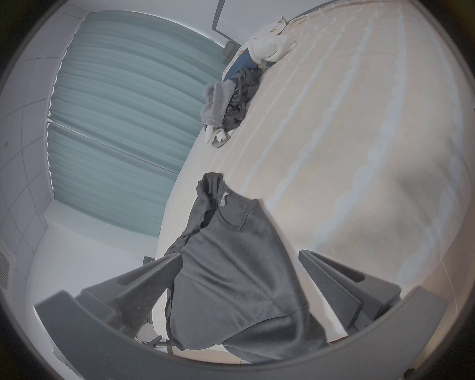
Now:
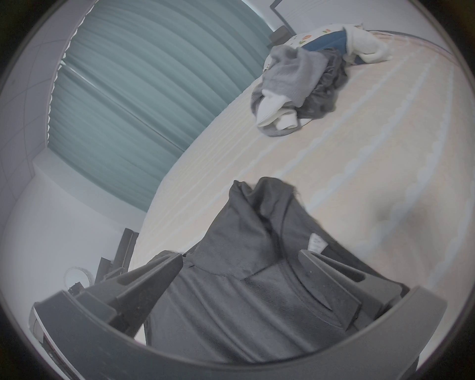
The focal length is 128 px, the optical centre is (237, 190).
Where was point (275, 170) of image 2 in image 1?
[217, 167]
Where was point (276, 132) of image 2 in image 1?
[219, 144]
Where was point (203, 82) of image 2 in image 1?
[178, 111]
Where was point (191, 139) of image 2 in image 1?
[182, 162]
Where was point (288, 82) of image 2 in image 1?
[208, 116]
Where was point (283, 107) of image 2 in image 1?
[215, 129]
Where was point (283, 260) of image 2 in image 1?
[217, 210]
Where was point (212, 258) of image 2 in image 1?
[192, 225]
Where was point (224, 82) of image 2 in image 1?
[196, 106]
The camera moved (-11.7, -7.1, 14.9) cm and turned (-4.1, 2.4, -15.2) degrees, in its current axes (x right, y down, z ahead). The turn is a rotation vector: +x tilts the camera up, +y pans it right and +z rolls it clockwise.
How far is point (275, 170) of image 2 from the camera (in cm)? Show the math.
Same point in image 1: (217, 167)
Lens distortion: small
Corrected for the turn = (217, 167) rotated by (4.1, -2.4, 15.2) degrees = (219, 152)
Parallax in x = 219 − 275 = -56 px
Pixels from centre = 219 − 237 = -18 px
Depth = (focal length × move right − pixels from centre × move ahead) / parallax = (128 × (-11.7) − (-18) × 14.9) / (-56) = (-1497.6 − (-268.2)) / (-56) = -1229.4 / (-56) = 22.0 cm
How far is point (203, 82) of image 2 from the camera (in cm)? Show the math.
Same point in image 1: (178, 111)
Lens distortion: too large to triangulate
Depth by eye ≈ 104.5 cm
